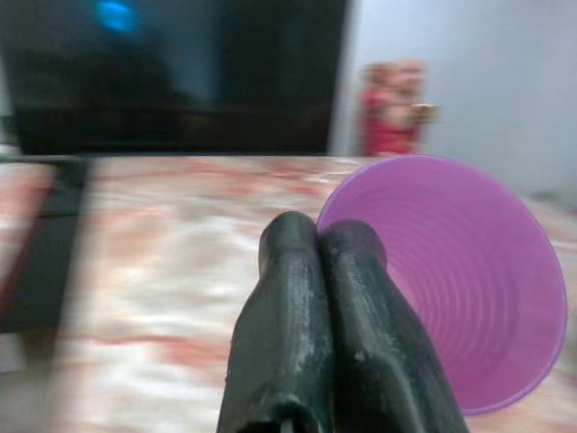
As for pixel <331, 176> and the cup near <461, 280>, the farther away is pixel <331, 176>.
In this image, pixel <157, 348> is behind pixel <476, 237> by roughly 161 mm.
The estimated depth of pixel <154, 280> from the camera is 374 mm.
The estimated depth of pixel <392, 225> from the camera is 142 mm.
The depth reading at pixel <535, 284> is 110 mm.
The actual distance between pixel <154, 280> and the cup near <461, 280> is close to 314 mm.
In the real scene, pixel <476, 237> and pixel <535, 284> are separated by 24 mm, point to point.
